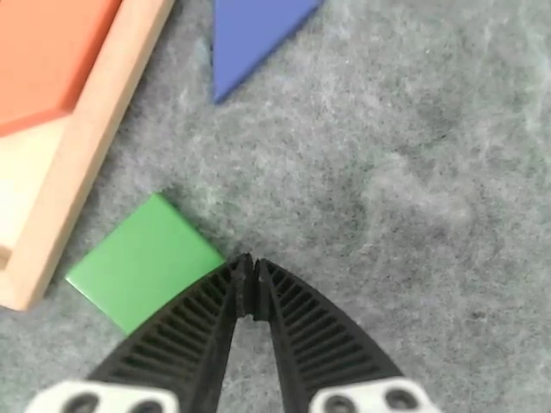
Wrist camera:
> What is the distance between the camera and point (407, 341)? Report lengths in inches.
5.3 in
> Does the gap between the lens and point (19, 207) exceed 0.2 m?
nope
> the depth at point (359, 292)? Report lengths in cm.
13.1 cm
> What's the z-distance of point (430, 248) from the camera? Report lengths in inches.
5.2 in
